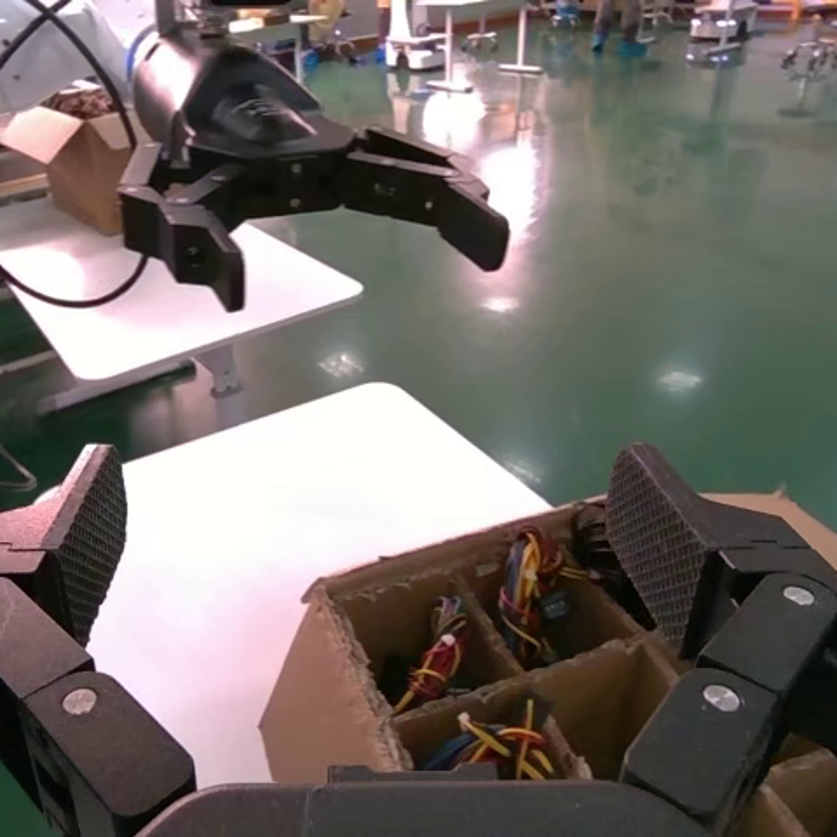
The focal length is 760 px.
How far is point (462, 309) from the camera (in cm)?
283.7
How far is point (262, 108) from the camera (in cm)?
33.8
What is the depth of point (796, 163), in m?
4.008
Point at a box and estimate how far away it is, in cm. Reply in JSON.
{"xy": [79, 147], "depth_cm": 198.8}
